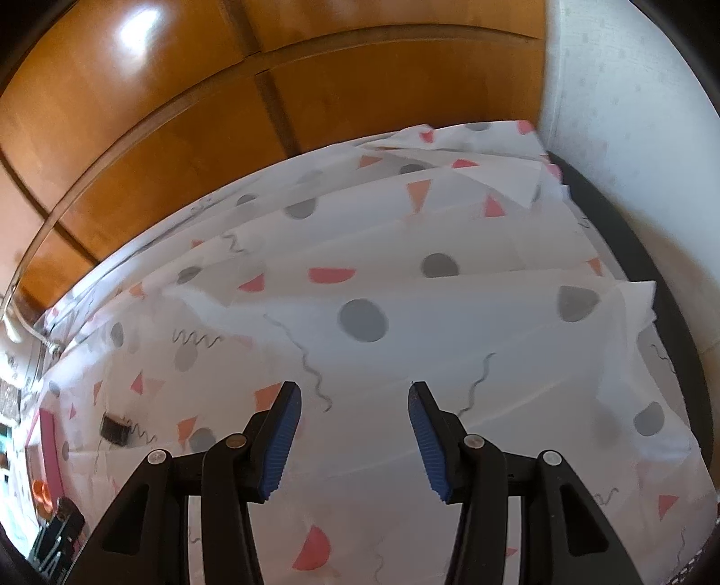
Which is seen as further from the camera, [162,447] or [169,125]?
[169,125]

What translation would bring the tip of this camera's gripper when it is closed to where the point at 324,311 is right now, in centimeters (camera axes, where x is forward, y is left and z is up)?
(5.1, 2.0, 3.8)

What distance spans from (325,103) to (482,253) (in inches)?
9.41

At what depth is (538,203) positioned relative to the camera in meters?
0.217

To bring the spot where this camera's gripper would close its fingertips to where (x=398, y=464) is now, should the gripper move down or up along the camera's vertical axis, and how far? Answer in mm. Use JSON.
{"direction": "down", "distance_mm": 57}

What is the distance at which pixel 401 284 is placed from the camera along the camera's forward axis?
16.6cm

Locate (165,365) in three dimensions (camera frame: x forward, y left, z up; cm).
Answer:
(22.5, 18.7, -5.1)

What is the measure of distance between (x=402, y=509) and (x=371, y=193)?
24.3 cm

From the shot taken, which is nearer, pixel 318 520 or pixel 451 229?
pixel 318 520

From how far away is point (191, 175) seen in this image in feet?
0.903

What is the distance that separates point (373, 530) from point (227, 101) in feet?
1.338

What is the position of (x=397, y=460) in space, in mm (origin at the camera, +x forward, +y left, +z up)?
(154, -27, -91)

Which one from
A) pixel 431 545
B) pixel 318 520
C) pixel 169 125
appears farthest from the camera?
pixel 169 125

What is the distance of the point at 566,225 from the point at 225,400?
1.161 feet

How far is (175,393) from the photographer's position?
0.208 meters

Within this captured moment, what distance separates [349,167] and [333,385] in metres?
0.242

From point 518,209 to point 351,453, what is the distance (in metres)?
0.249

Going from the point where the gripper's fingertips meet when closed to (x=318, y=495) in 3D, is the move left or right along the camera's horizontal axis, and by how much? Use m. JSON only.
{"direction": "left", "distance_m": 0.024}

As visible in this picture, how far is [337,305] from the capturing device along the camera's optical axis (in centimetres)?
17.6

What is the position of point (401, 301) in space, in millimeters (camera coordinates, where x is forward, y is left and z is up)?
(162, -28, 7)

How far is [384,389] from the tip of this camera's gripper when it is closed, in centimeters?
5.3

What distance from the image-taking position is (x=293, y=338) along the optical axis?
0.202m

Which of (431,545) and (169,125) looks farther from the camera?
(169,125)

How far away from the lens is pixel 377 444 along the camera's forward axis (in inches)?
6.33

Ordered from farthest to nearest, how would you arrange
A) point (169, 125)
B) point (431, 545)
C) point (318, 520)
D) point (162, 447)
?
point (169, 125)
point (162, 447)
point (318, 520)
point (431, 545)

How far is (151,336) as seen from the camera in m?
0.245

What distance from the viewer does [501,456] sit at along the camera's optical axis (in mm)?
64
